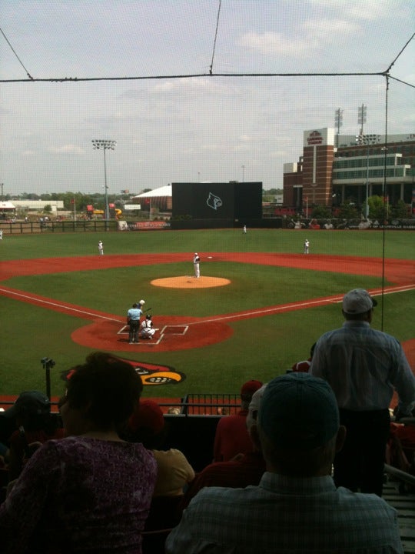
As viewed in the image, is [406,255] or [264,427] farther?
[406,255]

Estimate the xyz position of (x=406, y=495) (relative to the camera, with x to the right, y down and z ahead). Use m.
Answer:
(1.39, 1.52, 3.81)

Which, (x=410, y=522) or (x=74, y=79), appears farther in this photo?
(x=74, y=79)

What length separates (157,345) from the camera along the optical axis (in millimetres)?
13242

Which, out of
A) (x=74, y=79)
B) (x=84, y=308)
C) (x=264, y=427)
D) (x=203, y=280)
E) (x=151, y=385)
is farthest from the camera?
(x=203, y=280)

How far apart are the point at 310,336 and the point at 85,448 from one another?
12712 millimetres

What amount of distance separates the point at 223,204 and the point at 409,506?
52.0m

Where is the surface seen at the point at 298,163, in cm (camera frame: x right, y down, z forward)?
(416, -518, 2503)

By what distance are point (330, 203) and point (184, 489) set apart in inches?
1317

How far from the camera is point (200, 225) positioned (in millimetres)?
55375

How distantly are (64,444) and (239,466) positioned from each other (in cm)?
66

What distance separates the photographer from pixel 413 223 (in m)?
46.2

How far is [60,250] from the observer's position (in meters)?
38.4

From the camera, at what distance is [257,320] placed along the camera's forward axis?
52.3 feet

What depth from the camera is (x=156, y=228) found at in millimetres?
57312

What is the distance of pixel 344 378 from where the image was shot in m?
3.17

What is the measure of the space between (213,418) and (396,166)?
29783 millimetres

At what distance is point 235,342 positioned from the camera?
1357 centimetres

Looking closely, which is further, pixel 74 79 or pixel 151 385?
pixel 151 385

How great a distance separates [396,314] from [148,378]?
29.8 ft

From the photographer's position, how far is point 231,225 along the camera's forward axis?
54781 millimetres

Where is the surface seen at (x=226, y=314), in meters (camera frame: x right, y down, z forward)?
(0.58, 1.15, 16.89)

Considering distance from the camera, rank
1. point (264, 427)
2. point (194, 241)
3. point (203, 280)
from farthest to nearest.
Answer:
point (194, 241), point (203, 280), point (264, 427)
